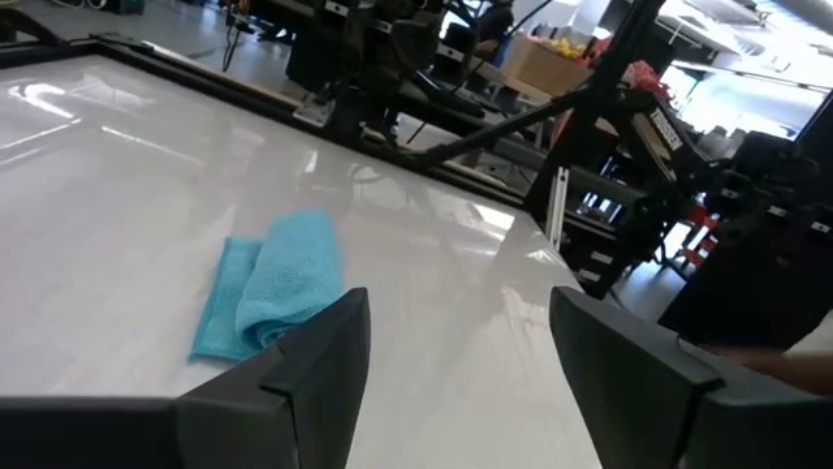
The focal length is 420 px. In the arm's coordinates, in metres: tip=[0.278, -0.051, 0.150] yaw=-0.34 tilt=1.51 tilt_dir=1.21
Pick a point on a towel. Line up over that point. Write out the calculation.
Towel: at (272, 283)
Where the gripper would land: below the image
Error right in the image: about -0.069 m
Error up in the image: about 0.150 m
Image right, in the arm's axes = (cos(yaw), sin(yaw)) = (cos(-0.34), sin(-0.34)) = (0.943, -0.333)
Image up, in the arm's axes = (-sin(yaw), cos(yaw)) = (0.333, 0.943)
Move = error right * image right + error up * image up = -0.069 * (0.943, -0.333) + 0.150 * (0.333, 0.943) = (-0.015, 0.164) m
New position = tip + move = (0.278, -0.051) + (-0.015, 0.164) = (0.263, 0.113) m
Length of the move = sqrt((-0.015)^2 + 0.164^2) = 0.165 m
Lined up already (within 0.02 m)? 0.165 >= 0.02, so no
